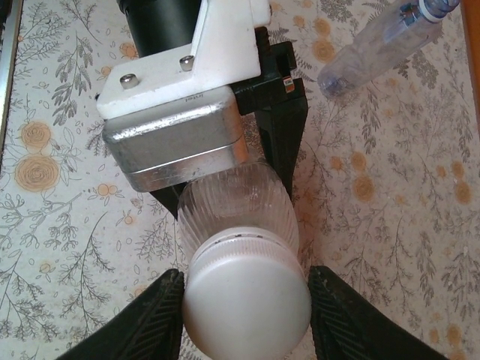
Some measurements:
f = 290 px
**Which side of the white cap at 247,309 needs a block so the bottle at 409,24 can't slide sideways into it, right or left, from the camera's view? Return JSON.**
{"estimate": "right"}

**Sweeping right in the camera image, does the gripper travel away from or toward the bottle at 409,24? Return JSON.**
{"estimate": "toward"}

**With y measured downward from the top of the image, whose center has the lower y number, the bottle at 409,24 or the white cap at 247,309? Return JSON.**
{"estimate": "the bottle"}

